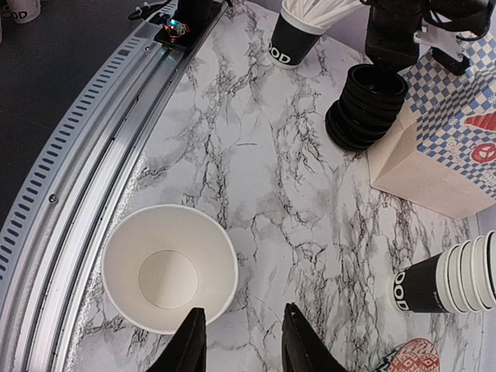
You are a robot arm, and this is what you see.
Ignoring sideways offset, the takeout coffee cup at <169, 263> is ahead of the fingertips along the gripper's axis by 14 cm.
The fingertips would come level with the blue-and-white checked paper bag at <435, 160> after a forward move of 22 cm.
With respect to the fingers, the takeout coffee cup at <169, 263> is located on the left.
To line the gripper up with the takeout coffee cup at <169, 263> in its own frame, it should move 7 cm to the left and 10 cm down.
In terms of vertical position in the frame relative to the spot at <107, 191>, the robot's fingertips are further down.
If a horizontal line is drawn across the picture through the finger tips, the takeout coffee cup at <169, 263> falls above it.
